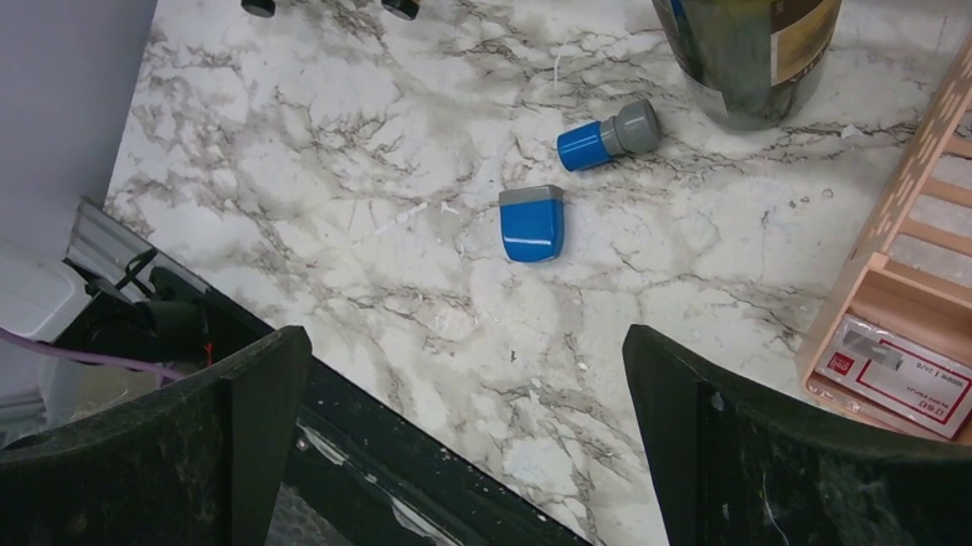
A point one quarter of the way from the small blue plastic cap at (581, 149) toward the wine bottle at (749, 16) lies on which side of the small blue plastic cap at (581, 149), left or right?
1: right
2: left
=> 1: right
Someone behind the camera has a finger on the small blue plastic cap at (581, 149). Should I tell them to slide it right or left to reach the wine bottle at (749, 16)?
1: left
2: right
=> 2: right
